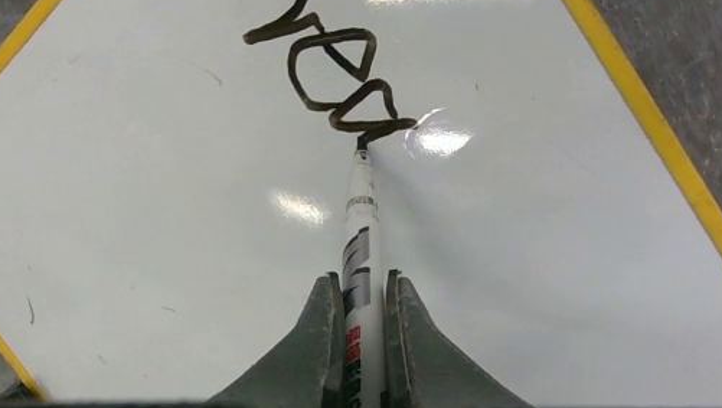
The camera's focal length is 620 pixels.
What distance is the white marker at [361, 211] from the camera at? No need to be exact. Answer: 16 centimeters
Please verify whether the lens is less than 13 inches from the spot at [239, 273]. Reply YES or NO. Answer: YES
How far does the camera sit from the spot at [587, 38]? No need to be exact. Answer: 16 centimeters
